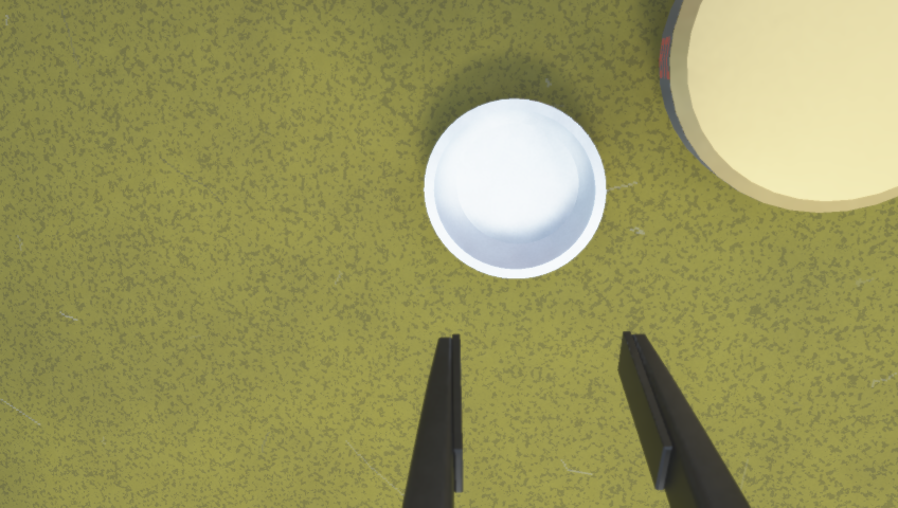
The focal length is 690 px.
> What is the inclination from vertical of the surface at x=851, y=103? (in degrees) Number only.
90
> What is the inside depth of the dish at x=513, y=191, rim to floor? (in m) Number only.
0.014
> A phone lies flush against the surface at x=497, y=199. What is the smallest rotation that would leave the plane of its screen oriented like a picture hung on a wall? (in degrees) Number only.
90
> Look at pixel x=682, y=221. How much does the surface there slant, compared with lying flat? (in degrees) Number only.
0
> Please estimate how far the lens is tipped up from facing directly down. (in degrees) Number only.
18
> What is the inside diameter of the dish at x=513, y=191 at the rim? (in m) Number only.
0.052
